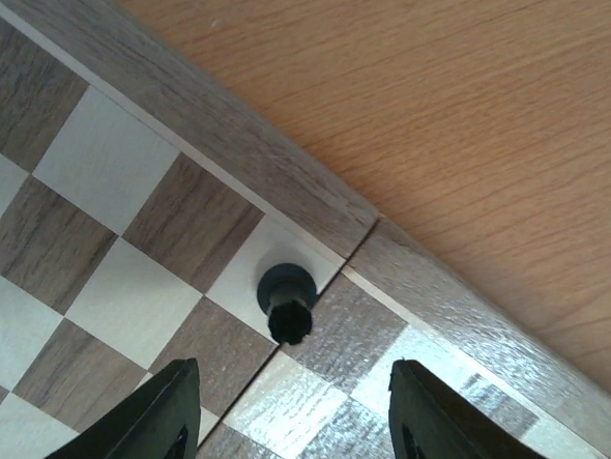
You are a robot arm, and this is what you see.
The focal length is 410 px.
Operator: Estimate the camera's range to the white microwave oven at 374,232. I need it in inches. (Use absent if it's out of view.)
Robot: absent
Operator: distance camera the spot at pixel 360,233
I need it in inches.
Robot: 4.8 inches
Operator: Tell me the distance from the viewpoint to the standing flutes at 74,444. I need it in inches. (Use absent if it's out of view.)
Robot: absent
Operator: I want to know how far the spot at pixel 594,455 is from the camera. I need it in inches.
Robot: 5.6 inches
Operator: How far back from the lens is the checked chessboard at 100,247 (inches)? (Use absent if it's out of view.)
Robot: 4.6 inches
